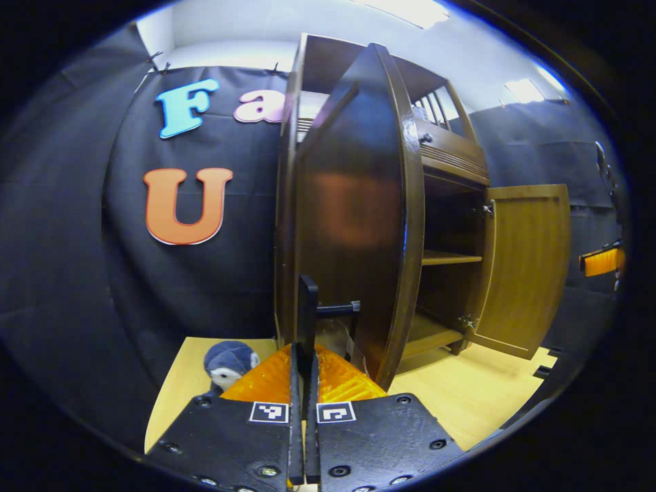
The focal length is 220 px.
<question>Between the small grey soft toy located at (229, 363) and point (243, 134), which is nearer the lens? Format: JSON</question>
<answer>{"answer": "small grey soft toy located at (229, 363)"}</answer>
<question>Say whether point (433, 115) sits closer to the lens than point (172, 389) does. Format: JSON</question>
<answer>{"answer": false}</answer>
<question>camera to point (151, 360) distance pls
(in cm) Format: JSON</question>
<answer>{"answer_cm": 53.3}</answer>
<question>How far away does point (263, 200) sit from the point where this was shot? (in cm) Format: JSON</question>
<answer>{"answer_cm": 69.1}</answer>
